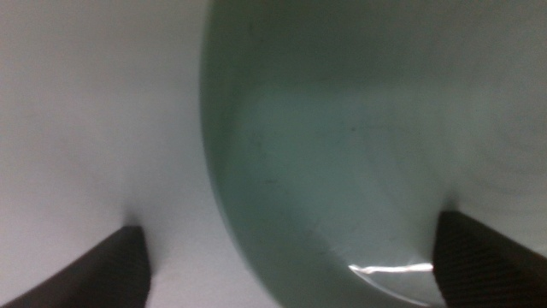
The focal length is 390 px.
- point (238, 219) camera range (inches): 4.7
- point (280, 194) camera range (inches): 4.6
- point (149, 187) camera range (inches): 4.6
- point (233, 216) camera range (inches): 4.7
